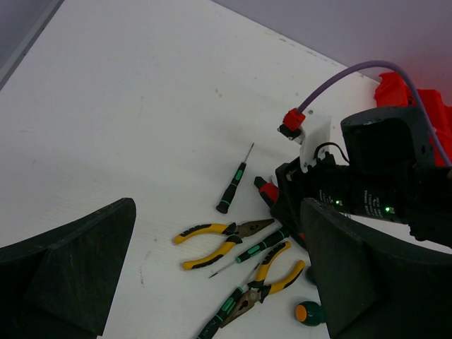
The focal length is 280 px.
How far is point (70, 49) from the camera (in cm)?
43.9
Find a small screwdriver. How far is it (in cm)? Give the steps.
Position in the image: (281, 233)
Opposite edges: (210, 278), (287, 230)
Apparent span = √((287 - 210)² + (278 - 230)²) = 91 px
Physical span ≈ 14.3 cm
Depth = focal length × physical span / apparent span = 280 × 14.3 / 91 = 44.0 cm
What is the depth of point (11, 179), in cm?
34.6
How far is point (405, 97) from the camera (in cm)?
59.0
